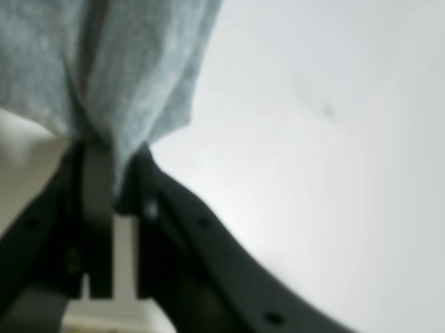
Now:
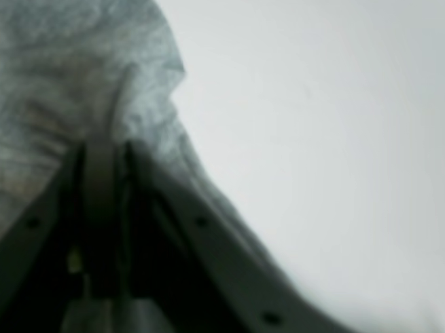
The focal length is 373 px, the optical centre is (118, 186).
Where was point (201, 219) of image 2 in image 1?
on the gripper
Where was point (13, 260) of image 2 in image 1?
on the gripper
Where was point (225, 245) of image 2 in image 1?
on the gripper
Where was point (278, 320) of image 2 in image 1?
on the gripper
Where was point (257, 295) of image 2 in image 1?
on the gripper
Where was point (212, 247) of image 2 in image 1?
on the gripper
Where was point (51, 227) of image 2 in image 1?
on the gripper
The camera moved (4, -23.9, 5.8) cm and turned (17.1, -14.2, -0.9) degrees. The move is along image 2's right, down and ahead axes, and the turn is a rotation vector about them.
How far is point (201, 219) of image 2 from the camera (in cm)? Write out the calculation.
Match in image 1: it moves with the camera, so can't triangulate
Depth by eye ≈ 8.5 cm
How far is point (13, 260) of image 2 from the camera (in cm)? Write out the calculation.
Match in image 1: it moves with the camera, so can't triangulate
Depth by eye ≈ 7.4 cm
